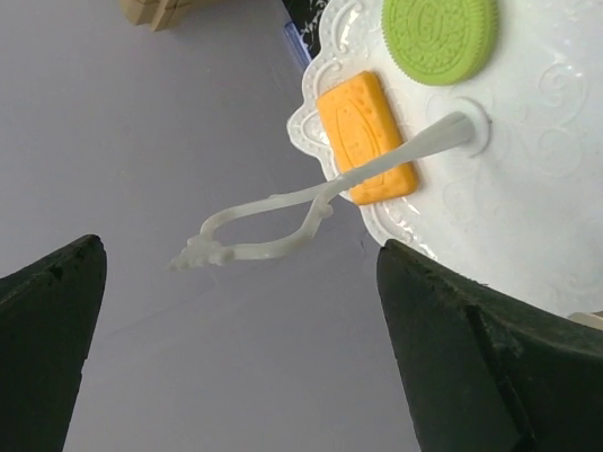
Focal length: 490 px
How far forward along the gripper's pointing direction does the orange biscuit sit relative to the gripper's fingertips, in centimetres? Tell me briefly.
The orange biscuit: 7.5 centimeters.
Test item: indicate whether the orange biscuit is located left or right of the gripper. Tell me briefly.
For the orange biscuit, it's right.
